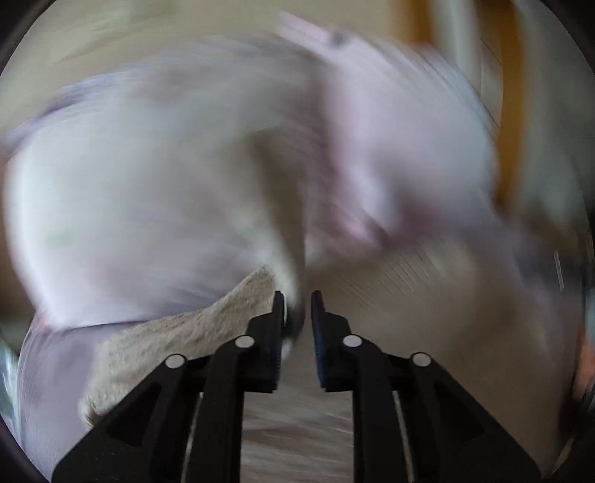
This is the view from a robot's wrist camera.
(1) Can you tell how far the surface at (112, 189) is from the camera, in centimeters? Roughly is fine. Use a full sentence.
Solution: The range from the camera to the surface at (112, 189) is 17 centimeters.
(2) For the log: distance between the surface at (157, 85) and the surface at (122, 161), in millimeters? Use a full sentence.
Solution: The distance from the surface at (157, 85) to the surface at (122, 161) is 87 millimeters.
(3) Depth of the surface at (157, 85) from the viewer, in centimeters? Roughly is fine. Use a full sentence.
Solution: Along the camera's viewing axis, the surface at (157, 85) is 16 centimeters out.
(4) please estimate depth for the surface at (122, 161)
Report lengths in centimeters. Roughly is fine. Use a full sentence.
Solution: Along the camera's viewing axis, the surface at (122, 161) is 17 centimeters out.
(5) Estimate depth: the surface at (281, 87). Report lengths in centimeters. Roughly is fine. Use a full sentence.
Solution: From the viewpoint of this photo, the surface at (281, 87) is 21 centimeters away.
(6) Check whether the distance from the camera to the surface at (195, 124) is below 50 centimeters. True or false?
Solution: true
